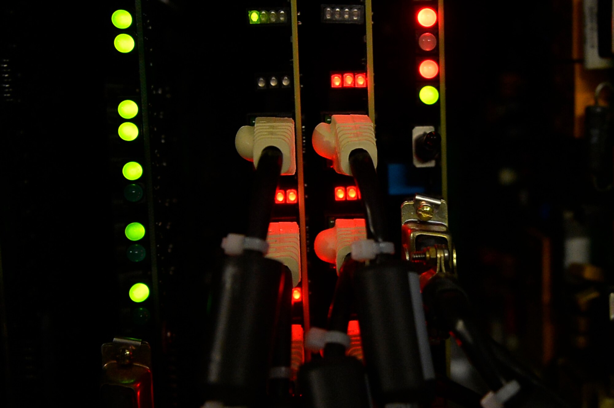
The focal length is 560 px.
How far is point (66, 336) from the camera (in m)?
0.227
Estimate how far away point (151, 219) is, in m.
0.228
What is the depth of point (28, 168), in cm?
21.9
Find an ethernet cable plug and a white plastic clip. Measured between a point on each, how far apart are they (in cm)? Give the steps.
Ethernet cable plug: pixel (267, 139), depth ~ 17.8 cm
White plastic clip: pixel (242, 244), depth ~ 14.5 cm
Gap across the image ~ 3.1 cm
Depth gap = 17.8 - 14.5 = 3.3 cm
Straight-line distance = sqrt(gap across the image**2 + depth gap**2) = sqrt(3.1**2 + 3.3**2) = 4.5 cm
